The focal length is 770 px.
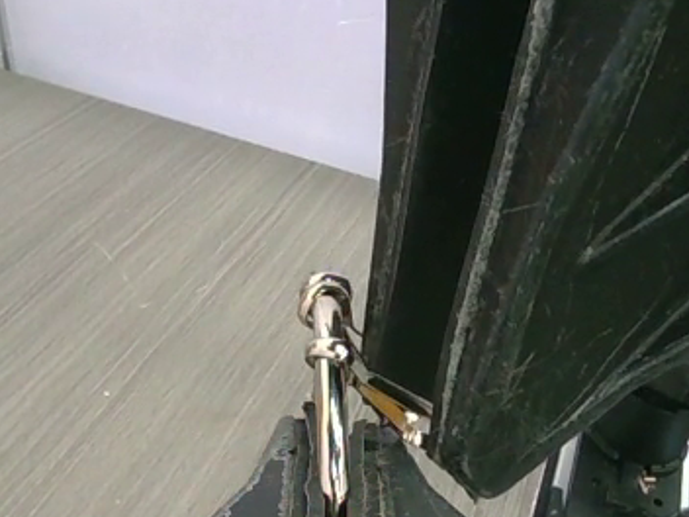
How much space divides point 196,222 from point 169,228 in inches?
0.98

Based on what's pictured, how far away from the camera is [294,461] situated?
11.3cm

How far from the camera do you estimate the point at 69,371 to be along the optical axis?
0.524 meters

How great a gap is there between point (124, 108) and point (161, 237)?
0.250 metres

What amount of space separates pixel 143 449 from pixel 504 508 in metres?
0.229

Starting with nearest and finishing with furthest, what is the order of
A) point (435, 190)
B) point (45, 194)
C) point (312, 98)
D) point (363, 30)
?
point (435, 190) < point (45, 194) < point (363, 30) < point (312, 98)

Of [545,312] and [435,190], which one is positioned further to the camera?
[435,190]

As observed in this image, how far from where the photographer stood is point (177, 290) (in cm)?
60.7

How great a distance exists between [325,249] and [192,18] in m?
0.301

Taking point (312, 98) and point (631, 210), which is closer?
point (631, 210)

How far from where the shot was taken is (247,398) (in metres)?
0.521

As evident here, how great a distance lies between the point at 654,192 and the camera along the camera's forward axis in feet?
0.327

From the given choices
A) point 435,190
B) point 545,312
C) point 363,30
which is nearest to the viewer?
point 545,312

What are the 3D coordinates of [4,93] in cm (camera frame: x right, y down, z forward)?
(-36.4, -17.5, 85.1)

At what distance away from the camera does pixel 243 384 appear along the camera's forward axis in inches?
20.90

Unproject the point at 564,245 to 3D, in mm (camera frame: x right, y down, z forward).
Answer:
(27, -1, 96)

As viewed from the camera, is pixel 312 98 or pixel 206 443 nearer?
pixel 206 443

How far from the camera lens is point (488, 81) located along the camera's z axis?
4.61 inches

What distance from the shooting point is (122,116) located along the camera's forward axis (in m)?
0.836

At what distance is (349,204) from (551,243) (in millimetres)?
651

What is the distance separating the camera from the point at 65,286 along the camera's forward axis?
59.6 cm

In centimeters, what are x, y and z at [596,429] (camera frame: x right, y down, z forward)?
(16.9, 11.5, 50.4)

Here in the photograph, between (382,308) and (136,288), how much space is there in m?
0.511
